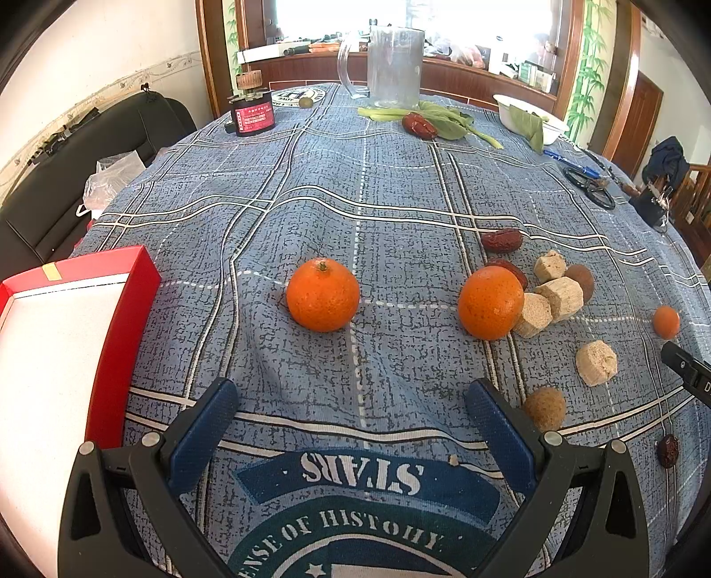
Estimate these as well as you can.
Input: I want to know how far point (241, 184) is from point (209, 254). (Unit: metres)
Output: approx. 0.088 metres
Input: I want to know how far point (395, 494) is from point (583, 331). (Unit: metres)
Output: approx. 0.150 metres
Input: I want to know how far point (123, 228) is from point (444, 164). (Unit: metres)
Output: approx. 0.314 metres
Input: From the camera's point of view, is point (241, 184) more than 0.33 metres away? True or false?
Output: false
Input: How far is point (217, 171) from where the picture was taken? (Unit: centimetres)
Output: approx. 23.2 centimetres
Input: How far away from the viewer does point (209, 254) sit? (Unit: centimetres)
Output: approx. 15.8 centimetres
